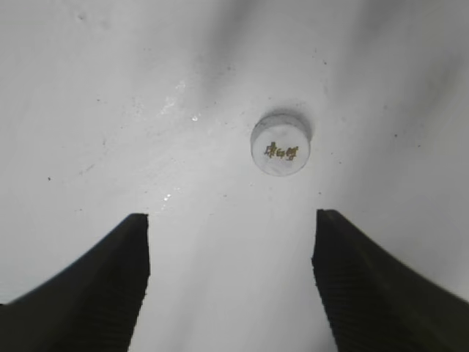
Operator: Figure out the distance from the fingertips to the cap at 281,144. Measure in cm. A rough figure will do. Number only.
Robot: 6
